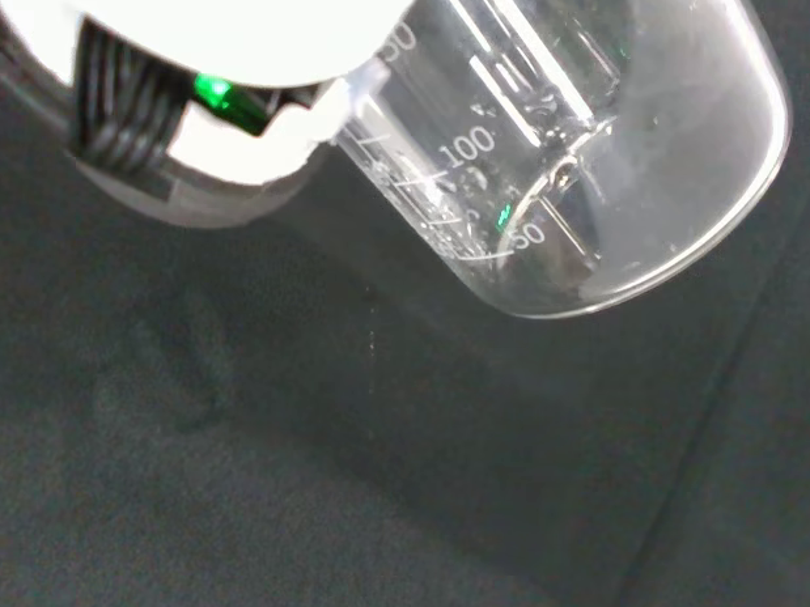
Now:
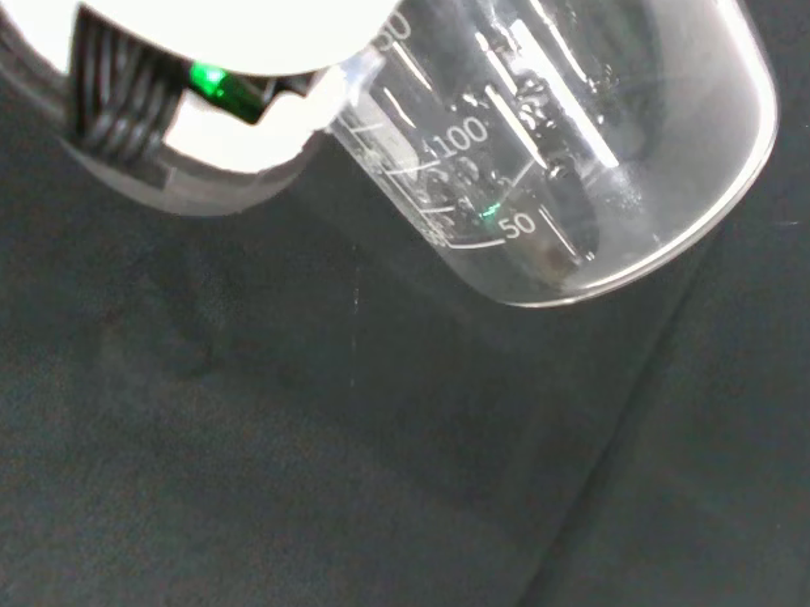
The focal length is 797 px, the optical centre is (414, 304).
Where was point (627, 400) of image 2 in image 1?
[685, 450]
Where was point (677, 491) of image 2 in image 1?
[750, 551]
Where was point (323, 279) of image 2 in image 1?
[335, 322]
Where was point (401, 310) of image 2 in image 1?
[422, 354]
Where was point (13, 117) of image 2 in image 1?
[0, 161]
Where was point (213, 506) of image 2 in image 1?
[221, 571]
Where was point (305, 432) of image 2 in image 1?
[320, 488]
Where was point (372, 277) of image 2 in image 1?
[389, 319]
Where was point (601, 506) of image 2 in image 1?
[662, 570]
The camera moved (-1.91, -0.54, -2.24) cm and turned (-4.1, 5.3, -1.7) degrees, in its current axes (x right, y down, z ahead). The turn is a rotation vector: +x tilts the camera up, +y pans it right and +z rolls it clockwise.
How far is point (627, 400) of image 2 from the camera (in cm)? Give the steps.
Match in image 1: (685, 450)
Lens distortion: small
With the camera's turn undone = (685, 450) rotated by (4.1, -5.3, 1.7) degrees = (599, 395)
Parallax in x = 599 - 627 = -28 px
Pixels from centre = 599 - 414 = 185 px
Depth = (focal length * move right - pixels from centre * move ahead) / parallax = (797 * (-1.91) - 185 * (-2.24)) / (-28) = (-1522.27 - (-414.4)) / (-28) = -1107.87 / (-28) = 39.6 cm
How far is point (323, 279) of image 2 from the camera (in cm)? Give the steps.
Match in image 1: (335, 322)
Lens distortion: small
With the camera's turn undone = (335, 322) rotated by (4.1, -5.3, 1.7) degrees = (260, 261)
Parallax in x = 260 - 323 = -63 px
Pixels from centre = 260 - 414 = -154 px
Depth = (focal length * move right - pixels from centre * move ahead) / parallax = (797 * (-1.91) - (-154) * (-2.24)) / (-63) = (-1522.27 - 344.96) / (-63) = -1867.23 / (-63) = 29.6 cm
